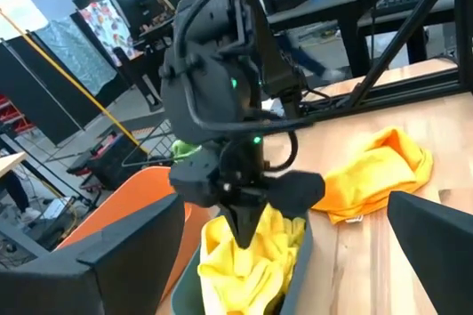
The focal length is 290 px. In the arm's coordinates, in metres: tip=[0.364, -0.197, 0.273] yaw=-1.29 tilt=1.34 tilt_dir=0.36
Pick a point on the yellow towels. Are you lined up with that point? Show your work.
Yellow towels: at (248, 256)
Spot straight below the gripper: below the picture
Offset right in the picture ≈ -0.097 m
Offset up in the picture ≈ 0.148 m
Picture right, in the arm's axes = (cos(yaw), sin(yaw)) = (cos(-1.29), sin(-1.29)) = (0.277, -0.961)
Picture up, in the arm's axes = (-sin(yaw), cos(yaw)) = (0.961, 0.277)
Move = offset right × picture right + offset up × picture up = -0.097 × (0.277, -0.961) + 0.148 × (0.961, 0.277) = (0.115, 0.134) m
Goal = tip + move = (0.364, -0.197) + (0.115, 0.134) = (0.479, -0.063) m
Length of the move = √(0.115² + 0.134²) = 0.177 m
Lined up (within 0.02 m)? 0.177 ≥ 0.02, so no
